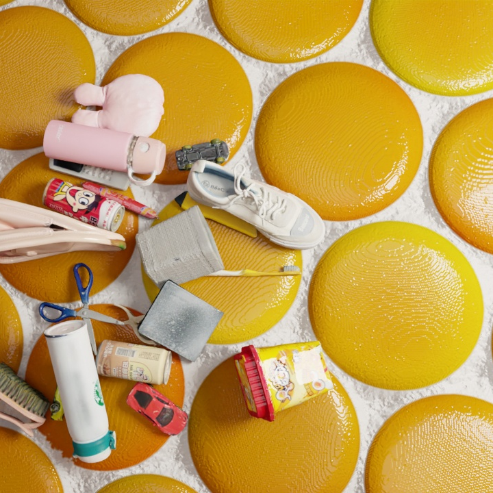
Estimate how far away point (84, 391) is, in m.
0.958
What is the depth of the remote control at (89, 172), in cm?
109.7
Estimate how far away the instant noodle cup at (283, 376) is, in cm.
96.9
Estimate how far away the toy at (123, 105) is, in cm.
108.6
